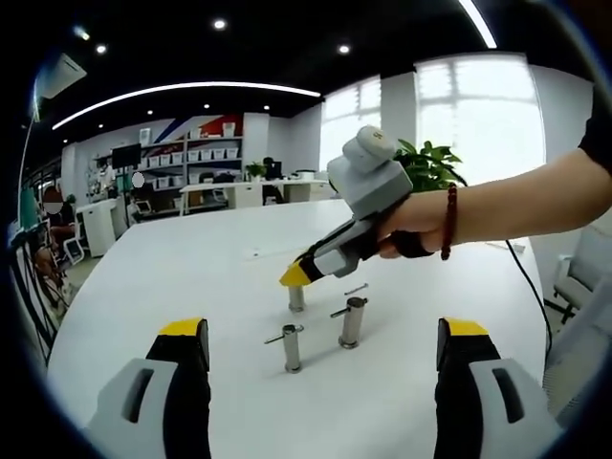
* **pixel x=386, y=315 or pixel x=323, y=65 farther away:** Pixel x=323, y=65
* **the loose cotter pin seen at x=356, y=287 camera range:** 34.3 cm
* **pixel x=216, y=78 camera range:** 282.5 cm
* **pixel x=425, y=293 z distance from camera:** 31.8 cm
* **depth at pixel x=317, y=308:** 28.7 cm
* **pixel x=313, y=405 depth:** 13.7 cm
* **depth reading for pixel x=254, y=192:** 279.1 cm
